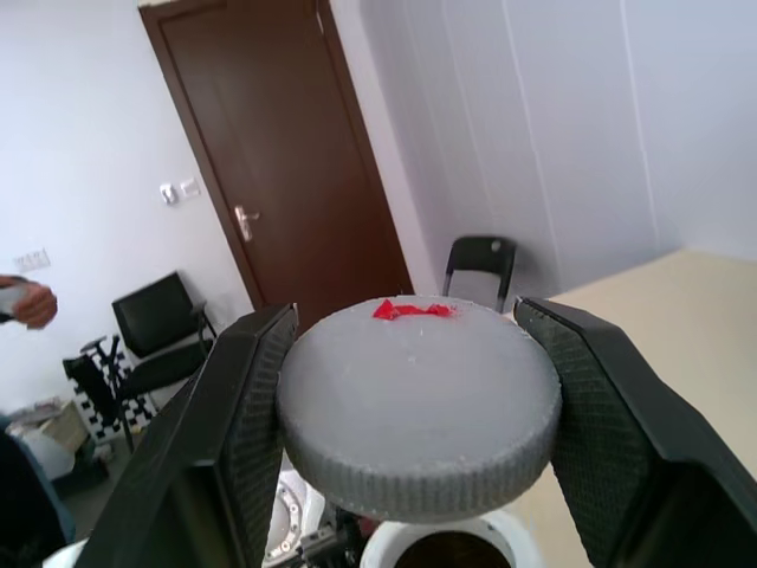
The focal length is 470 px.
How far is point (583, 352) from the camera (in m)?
0.075
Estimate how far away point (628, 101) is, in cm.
87.3
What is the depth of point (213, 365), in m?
0.073
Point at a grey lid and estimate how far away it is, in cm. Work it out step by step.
Location: (419, 419)
Edge pixels: (278, 408), (558, 408)
Size in the image = 558 − 278 = 280 px
Actual size ≈ 4.6 cm
Distance = focal length × actual size / size in the image = 470 × 4.6 / 280 = 7.7 cm
